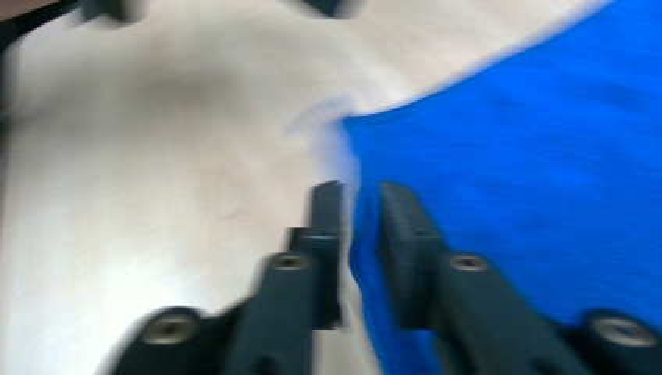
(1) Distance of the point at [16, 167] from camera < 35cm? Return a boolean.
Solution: true
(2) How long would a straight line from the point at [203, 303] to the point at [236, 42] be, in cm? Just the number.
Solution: 17.8
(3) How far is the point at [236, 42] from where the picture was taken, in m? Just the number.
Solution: 0.237
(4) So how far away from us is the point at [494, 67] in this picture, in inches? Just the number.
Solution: 6.8
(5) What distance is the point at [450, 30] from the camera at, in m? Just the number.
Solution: 0.196
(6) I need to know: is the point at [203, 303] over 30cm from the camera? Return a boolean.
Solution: false
